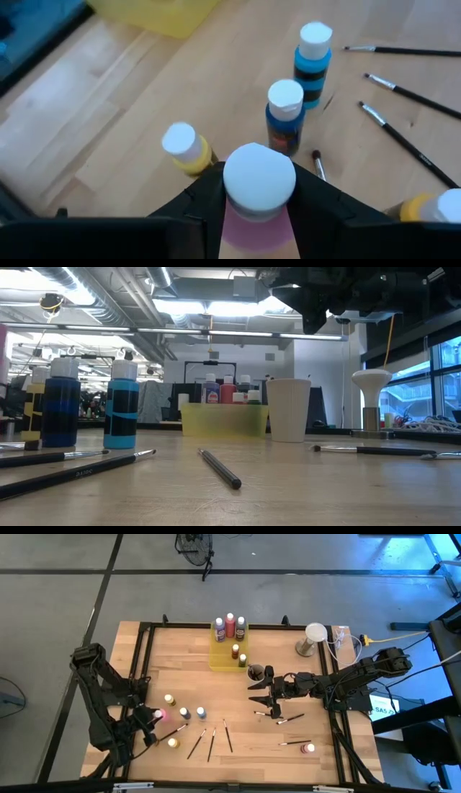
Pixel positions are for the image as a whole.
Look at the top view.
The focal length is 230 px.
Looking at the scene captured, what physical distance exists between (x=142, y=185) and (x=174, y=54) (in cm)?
20.7

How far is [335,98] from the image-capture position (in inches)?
11.00

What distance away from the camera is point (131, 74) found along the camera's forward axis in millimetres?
361

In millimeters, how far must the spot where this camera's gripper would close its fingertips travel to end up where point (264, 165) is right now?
21

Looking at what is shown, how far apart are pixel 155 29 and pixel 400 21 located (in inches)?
14.48

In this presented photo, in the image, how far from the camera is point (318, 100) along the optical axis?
27.4 cm

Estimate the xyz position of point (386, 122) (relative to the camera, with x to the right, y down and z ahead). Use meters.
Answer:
(0.170, -0.011, 0.255)

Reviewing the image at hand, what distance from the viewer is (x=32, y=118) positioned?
0.356 metres

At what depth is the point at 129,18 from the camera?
1.316 ft

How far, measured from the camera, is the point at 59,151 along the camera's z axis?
0.317 m

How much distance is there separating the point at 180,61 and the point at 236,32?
9.7cm

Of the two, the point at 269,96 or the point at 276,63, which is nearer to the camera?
the point at 269,96

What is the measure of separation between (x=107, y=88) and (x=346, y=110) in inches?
13.40

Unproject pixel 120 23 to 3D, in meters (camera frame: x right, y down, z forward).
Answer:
(-0.208, -0.202, 0.430)

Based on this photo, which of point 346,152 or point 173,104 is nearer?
point 346,152

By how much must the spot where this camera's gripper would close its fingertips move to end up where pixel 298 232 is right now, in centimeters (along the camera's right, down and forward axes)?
(1.4, 1.8, -2.4)

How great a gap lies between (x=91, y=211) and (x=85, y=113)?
0.151m

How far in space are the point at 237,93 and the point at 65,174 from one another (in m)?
0.247

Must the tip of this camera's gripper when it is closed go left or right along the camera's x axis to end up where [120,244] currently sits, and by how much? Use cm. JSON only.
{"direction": "left", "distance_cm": 2.8}

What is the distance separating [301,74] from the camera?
230 mm

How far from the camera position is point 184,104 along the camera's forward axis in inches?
12.46

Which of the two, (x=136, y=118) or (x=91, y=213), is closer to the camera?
(x=91, y=213)

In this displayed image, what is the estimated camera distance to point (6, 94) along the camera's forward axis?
0.392 m

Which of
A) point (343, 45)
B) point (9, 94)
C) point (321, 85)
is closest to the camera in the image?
point (321, 85)

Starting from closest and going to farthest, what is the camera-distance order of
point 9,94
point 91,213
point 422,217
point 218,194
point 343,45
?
point 218,194 < point 422,217 < point 91,213 < point 343,45 < point 9,94

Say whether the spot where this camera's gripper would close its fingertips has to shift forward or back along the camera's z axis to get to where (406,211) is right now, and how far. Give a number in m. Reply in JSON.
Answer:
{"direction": "forward", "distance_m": 0.044}

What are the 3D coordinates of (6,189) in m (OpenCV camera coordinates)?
(-0.297, 0.076, 0.304)
